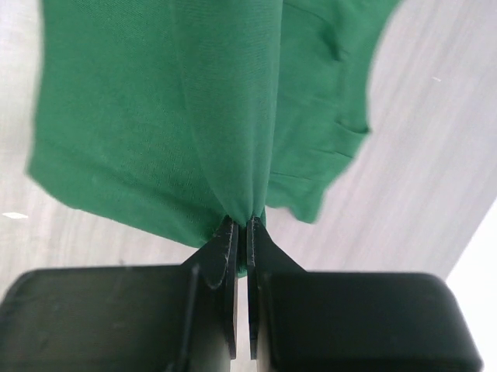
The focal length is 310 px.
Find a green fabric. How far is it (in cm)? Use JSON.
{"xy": [152, 118], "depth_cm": 19.8}
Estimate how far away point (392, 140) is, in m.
0.33
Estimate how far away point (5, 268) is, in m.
0.23
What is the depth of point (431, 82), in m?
0.32
